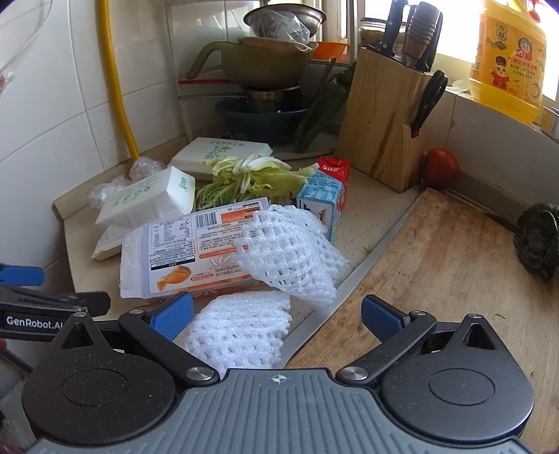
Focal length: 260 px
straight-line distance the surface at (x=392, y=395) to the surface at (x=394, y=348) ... 0.8 inches
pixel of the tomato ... (x=441, y=168)
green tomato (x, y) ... not in view
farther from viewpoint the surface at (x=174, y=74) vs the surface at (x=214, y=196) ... the surface at (x=174, y=74)
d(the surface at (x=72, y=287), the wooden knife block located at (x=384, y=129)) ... 27.1 inches
